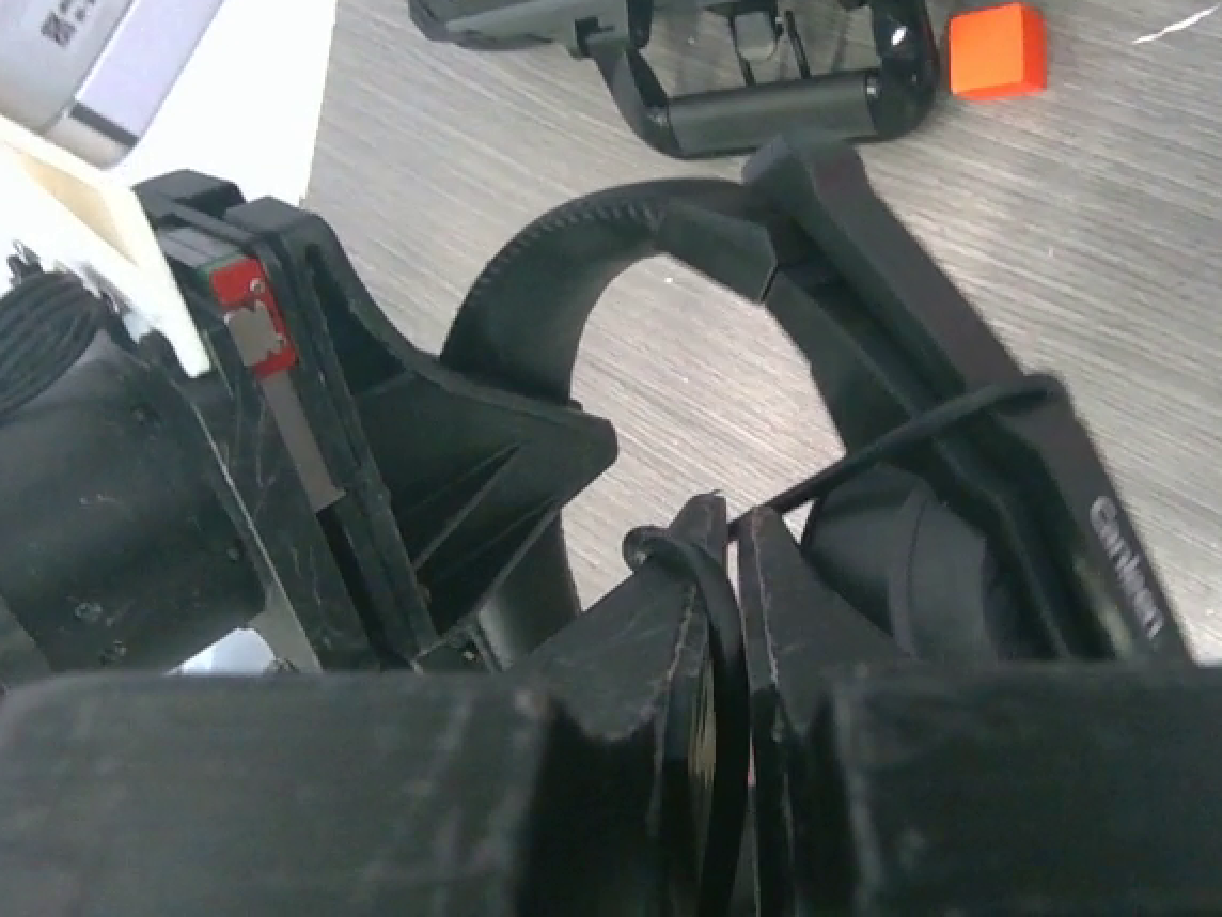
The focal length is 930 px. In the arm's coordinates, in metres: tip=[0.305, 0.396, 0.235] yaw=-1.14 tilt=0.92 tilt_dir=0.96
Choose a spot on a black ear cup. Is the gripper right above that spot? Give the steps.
Black ear cup: pixel (898, 554)
Going straight down, the gripper lands at: (1069, 404)
Gap right in the picture ≈ 0.028 m (measured parallel to the ground, though from here the point appears left of the landing spot)
Gap up in the picture ≈ -0.001 m
Picture right, in the arm's axes = (cos(yaw), sin(yaw)) = (cos(-1.14), sin(-1.14)) = (0.418, -0.909)
Picture up, in the arm's axes = (-sin(yaw), cos(yaw)) = (0.909, 0.418)
Move = gap right × picture right + gap up × picture up = 0.028 × (0.418, -0.909) + (-0.001) × (0.909, 0.418) = (0.011, -0.026) m
Goal = tip + move = (0.305, 0.396) + (0.011, -0.026) = (0.316, 0.370) m
Length of the move = √(0.011² + (-0.026)²) = 0.028 m
Lined up (within 0.02 m)? 0.028 ≥ 0.02, so no
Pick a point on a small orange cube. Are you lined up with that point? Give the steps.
Small orange cube: pixel (992, 45)
Going straight down, the gripper lands at: (1069, 404)
Gap right in the picture ≈ -0.021 m
Gap up in the picture ≈ 0.121 m
Picture right, in the arm's axes = (cos(yaw), sin(yaw)) = (cos(-1.14), sin(-1.14)) = (0.418, -0.909)
Picture up, in the arm's axes = (-sin(yaw), cos(yaw)) = (0.909, 0.418)
Move = gap right × picture right + gap up × picture up = -0.021 × (0.418, -0.909) + 0.121 × (0.909, 0.418) = (0.101, 0.070) m
Goal = tip + move = (0.305, 0.396) + (0.101, 0.070) = (0.406, 0.466) m
Length of the move = √(0.101² + 0.070²) = 0.123 m
Lined up (within 0.02 m)? 0.123 ≥ 0.02, so no
